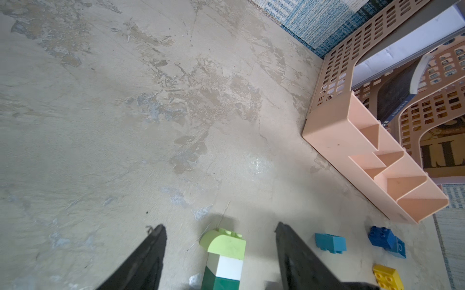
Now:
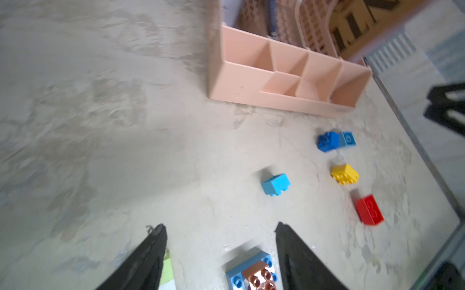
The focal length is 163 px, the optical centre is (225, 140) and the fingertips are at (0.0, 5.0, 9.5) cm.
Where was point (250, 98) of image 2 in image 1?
[335, 157]
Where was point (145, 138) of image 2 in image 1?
[250, 135]
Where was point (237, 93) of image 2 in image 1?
[329, 147]
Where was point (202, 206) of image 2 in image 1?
[267, 216]
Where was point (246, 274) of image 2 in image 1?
out of view
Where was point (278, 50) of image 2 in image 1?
[381, 135]
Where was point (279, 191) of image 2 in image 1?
[336, 250]
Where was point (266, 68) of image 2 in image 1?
[373, 144]
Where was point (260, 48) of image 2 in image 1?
[368, 125]
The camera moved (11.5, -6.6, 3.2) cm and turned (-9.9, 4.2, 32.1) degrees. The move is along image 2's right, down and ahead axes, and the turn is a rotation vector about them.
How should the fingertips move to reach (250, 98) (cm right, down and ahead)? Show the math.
Same point in image 1: (335, 157)
Lens distortion: small
With the camera's turn undone = (335, 157) rotated by (9.9, -4.2, -32.1) degrees = (307, 73)
Shift in x = 307 - 250 = 57 px
Pixels from centre = 307 - 225 = 82 px
Depth = (focal length * move right - pixels from centre * move ahead) / shift = (163 * 11.5 - 82 * 3.2) / 57 = (1874.5 - 262.4) / 57 = 1612.1 / 57 = 28.3 cm
Right of the camera ~ 4.5 cm
Down from the camera ~ -6.9 cm
From the fingertips = (right, down, depth) - fingertips = (4.5, -6.9, 28.3) - (0.0, 5.0, 9.5) = (4.5, -11.9, 18.8) cm
Would the fingertips close on that exact spot? no
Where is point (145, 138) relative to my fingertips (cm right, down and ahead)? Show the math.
Same point in image 1: (250, 135)
Lens distortion: small
With the camera's turn undone = (250, 135) rotated by (9.9, -4.2, -32.1) degrees = (225, 98)
Shift in x = 225 - 145 = 80 px
Pixels from centre = 225 - 225 = 0 px
Depth = (focal length * move right - pixels from centre * move ahead) / shift = (163 * 11.5 - 0 * 3.2) / 80 = (1874.5 - 0) / 80 = 1874.5 / 80 = 23.4 cm
Right of the camera = (x - centre x) * depth / focal length = (145 - 225) * 23.4 / 163 = -11.5 cm
Down from the camera = (y - centre y) * depth / focal length = (138 - 140) * 23.4 / 163 = -0.3 cm
From the fingertips = (right, down, depth) - fingertips = (-11.5, -0.3, 23.4) - (0.0, 5.0, 9.5) = (-11.5, -5.3, 13.9) cm
Would the fingertips close on that exact spot? no
